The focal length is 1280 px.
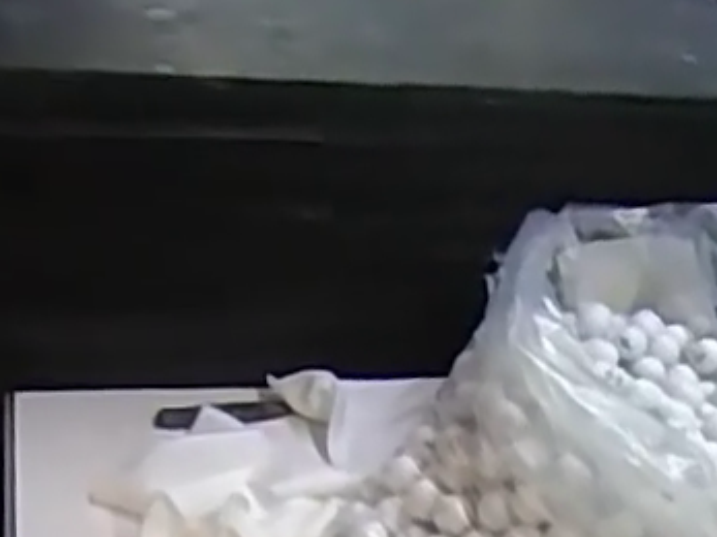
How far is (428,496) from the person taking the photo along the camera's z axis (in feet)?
1.688

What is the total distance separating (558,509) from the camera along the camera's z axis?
464 millimetres

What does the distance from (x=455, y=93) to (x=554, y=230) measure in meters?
0.081

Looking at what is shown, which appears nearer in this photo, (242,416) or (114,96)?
(114,96)

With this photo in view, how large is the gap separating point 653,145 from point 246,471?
10.07 inches

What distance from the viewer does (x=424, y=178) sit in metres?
0.603

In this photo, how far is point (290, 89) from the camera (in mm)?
563

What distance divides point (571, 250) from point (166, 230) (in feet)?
0.671

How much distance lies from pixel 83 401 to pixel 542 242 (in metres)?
0.233

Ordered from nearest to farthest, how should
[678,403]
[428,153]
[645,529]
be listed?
[645,529], [678,403], [428,153]

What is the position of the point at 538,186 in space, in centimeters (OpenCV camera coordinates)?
(8.7, -4.0, 61.9)

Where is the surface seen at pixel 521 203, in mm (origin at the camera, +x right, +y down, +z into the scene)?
(80, -32, 622)

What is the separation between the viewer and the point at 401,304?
26.53 inches

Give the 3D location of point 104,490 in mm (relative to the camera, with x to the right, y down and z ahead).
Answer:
(-108, 94, 543)

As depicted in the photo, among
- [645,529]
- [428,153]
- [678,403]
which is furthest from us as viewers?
[428,153]

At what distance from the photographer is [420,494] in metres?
0.516

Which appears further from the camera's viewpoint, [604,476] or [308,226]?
[308,226]

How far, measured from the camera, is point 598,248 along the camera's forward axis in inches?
25.03

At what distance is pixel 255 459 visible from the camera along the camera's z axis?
22.19 inches

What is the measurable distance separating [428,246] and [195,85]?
0.149 metres

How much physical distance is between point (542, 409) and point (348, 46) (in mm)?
221

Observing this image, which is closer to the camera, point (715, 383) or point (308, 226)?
point (715, 383)

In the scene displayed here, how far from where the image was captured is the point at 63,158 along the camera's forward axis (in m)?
0.594
